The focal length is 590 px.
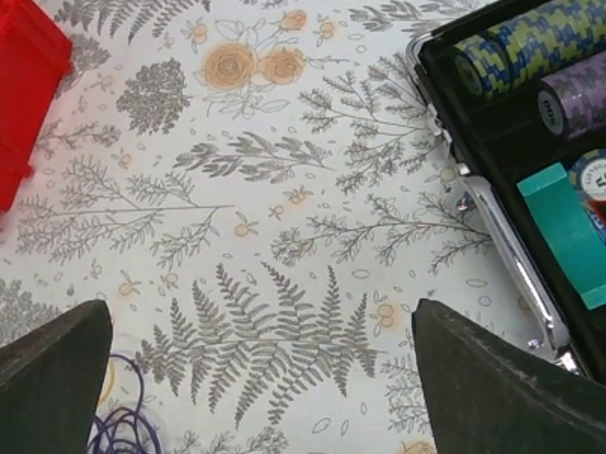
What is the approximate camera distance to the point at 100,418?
1.193 ft

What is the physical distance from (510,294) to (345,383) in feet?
0.349

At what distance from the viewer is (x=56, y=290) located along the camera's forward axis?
398 millimetres

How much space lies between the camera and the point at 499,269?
0.348m

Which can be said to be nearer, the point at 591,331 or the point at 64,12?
the point at 591,331

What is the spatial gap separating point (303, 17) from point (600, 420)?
398 mm

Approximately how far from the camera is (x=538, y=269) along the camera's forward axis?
0.973 feet

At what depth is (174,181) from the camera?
0.408 meters

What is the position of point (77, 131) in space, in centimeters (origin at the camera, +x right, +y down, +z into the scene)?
(-17.1, -7.2, 43.9)

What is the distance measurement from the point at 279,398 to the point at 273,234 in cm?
10.2

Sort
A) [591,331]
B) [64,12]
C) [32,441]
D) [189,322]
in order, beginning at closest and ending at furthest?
1. [32,441]
2. [591,331]
3. [189,322]
4. [64,12]

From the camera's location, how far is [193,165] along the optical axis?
0.410 m

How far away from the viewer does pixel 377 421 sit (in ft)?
1.094

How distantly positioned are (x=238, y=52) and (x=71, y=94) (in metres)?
0.136

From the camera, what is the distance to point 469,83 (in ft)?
1.179

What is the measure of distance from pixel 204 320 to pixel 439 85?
0.202 m

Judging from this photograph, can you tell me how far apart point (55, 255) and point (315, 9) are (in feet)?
0.842

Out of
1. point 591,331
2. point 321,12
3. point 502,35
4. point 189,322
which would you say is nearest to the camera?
point 591,331

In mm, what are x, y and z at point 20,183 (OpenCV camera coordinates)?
(-212, -33, 430)

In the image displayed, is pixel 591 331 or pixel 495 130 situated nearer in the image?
pixel 591 331

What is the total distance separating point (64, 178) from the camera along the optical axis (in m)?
0.427

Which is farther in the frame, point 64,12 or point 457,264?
point 64,12

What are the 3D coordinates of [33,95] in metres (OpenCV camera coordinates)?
(-0.200, -0.097, 0.428)
